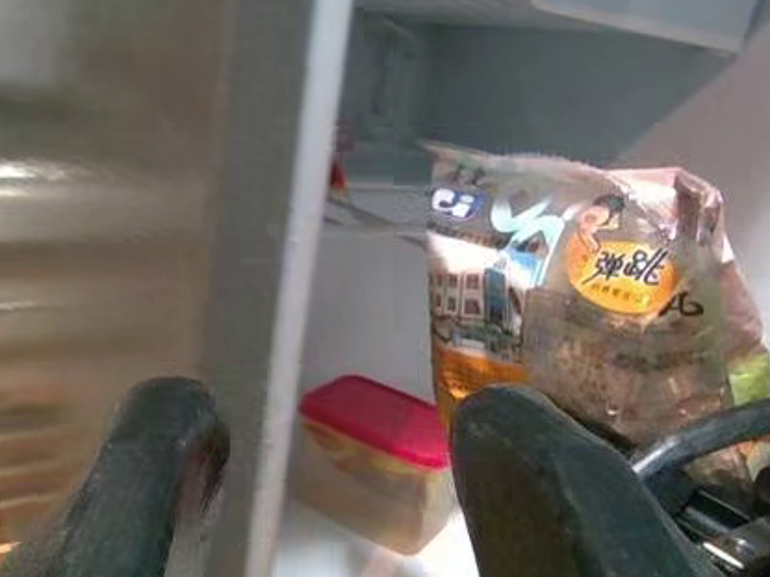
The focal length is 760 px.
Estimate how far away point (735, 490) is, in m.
0.174
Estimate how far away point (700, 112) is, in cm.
45.5
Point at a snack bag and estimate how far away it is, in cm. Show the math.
Location: (585, 282)
Edges: (430, 285), (757, 318)
Size in the image = √((757 − 430)² + (318 − 285)²) = 329 px
True size ≈ 9.5 cm
Depth = focal length × true size / size in the image = 760 × 9.5 / 329 = 21.9 cm
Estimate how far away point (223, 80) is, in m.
0.178
